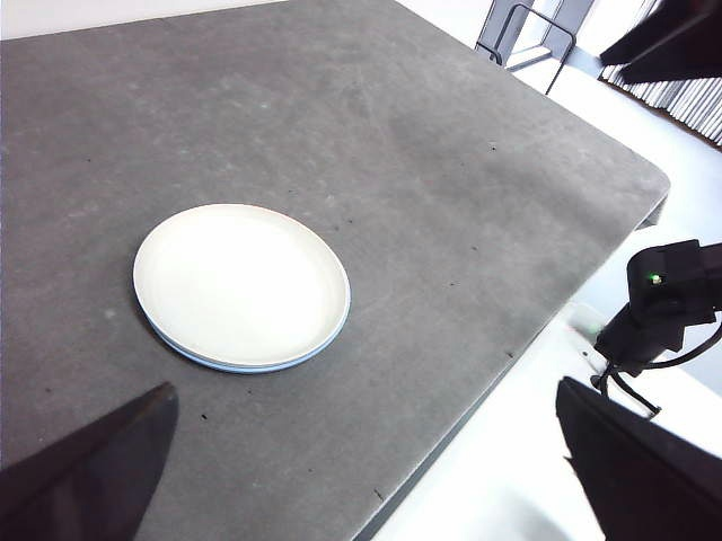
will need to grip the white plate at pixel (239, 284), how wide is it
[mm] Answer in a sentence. From the image, the width of the white plate at pixel (239, 284) is estimated at 210 mm.
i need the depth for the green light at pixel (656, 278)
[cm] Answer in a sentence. The distance from the camera to the green light at pixel (656, 278) is 51.2 cm.
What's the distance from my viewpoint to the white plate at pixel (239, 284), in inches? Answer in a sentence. The z-distance from the camera to the white plate at pixel (239, 284) is 20.8 in.
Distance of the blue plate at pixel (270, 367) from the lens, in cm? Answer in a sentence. The estimated depth of the blue plate at pixel (270, 367) from the camera is 47.1 cm.
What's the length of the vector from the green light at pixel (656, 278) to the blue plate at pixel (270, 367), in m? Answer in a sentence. In the real scene, the green light at pixel (656, 278) and the blue plate at pixel (270, 367) are separated by 0.387 m, point to point.
